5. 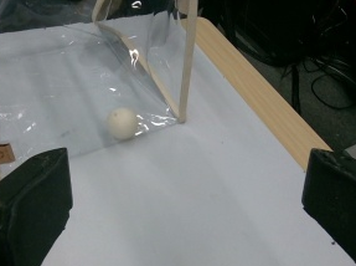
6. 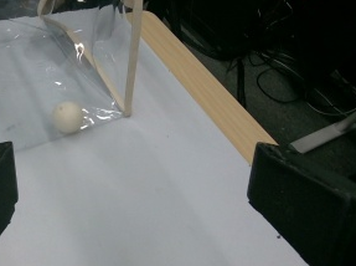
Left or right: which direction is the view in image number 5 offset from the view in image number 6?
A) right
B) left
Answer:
B) left
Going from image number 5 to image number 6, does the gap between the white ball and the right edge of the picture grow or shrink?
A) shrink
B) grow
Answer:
B) grow
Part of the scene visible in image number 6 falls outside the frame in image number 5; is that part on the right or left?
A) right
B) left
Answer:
A) right
